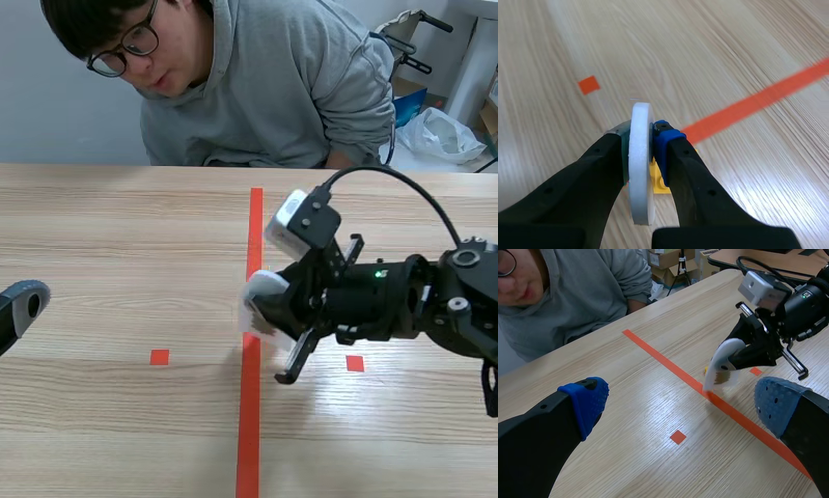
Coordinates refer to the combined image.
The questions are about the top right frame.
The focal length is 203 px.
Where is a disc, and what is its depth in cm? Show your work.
Position in the image: (641, 166)
Edge pixels: (640, 102), (642, 224)
Apparent size = √((642 − 640)² + (224 − 102)²) = 122 px
True size ≈ 5.9 cm
Depth = focal length × true size ÷ apparent size = 203 × 5.9 ÷ 122 = 9.8 cm
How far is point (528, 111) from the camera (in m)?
0.21
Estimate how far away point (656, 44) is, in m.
0.26
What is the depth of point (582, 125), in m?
0.21
